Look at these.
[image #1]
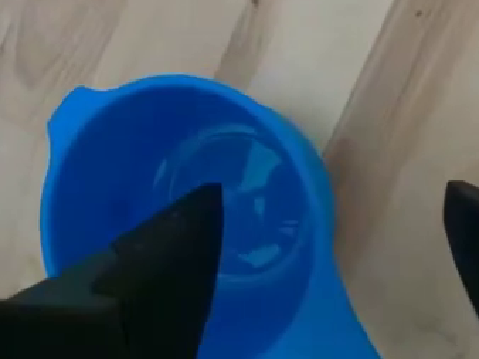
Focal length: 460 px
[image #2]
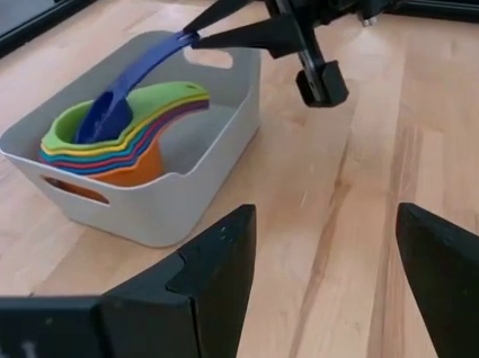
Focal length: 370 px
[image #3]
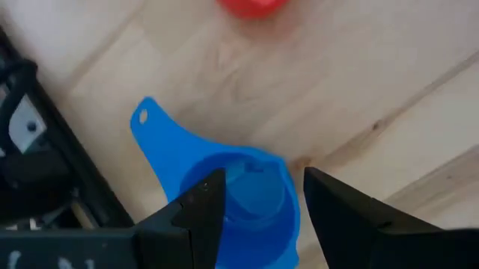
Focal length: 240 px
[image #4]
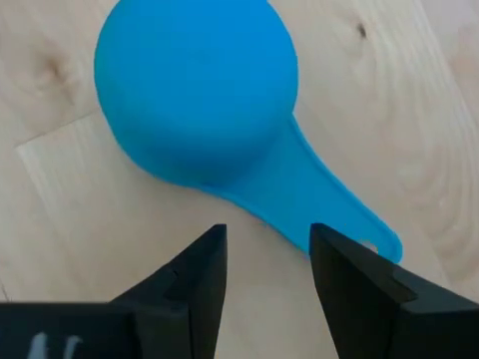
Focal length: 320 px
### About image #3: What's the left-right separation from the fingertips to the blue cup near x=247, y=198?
left: 6 millimetres

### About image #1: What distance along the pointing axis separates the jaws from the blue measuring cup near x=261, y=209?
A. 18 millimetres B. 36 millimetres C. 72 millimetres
B. 36 millimetres

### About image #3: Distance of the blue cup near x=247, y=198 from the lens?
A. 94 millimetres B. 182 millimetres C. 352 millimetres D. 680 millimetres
B. 182 millimetres

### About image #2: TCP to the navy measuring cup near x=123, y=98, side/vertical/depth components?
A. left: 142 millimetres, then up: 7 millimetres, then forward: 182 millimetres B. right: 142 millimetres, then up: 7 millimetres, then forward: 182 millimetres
A. left: 142 millimetres, then up: 7 millimetres, then forward: 182 millimetres

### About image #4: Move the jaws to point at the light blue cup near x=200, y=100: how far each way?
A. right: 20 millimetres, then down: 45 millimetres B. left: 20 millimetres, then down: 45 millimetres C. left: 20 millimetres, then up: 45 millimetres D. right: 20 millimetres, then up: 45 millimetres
C. left: 20 millimetres, then up: 45 millimetres

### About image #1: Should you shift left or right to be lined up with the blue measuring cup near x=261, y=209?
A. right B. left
B. left

